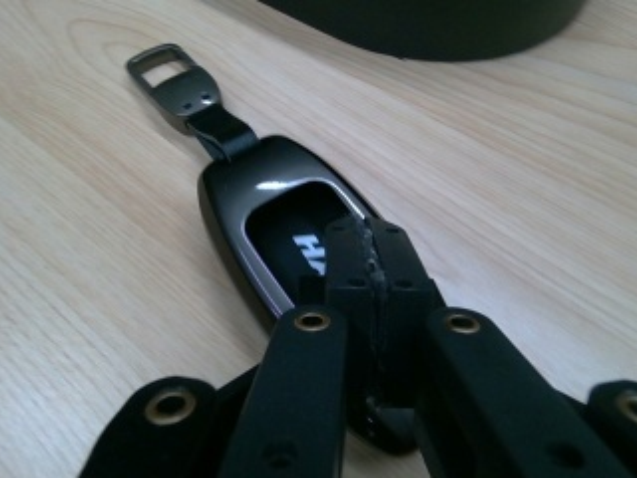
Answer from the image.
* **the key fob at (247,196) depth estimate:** 10 centimeters
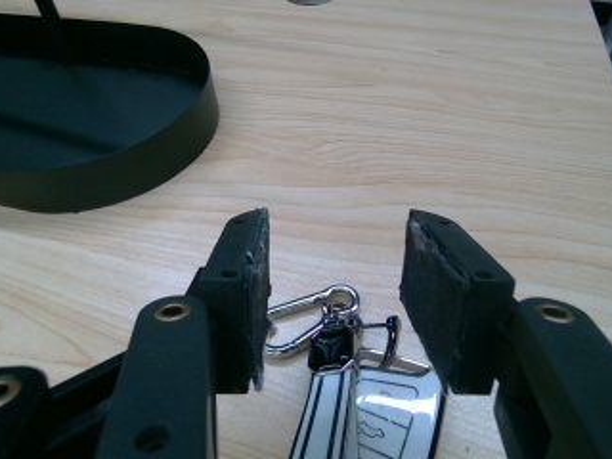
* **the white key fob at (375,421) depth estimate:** 13 centimeters
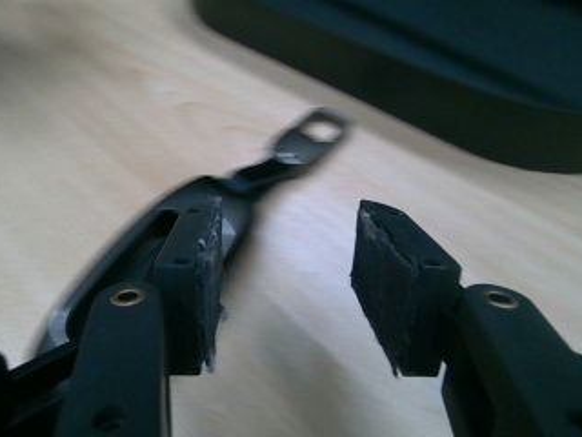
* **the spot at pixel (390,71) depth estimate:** 18 centimeters
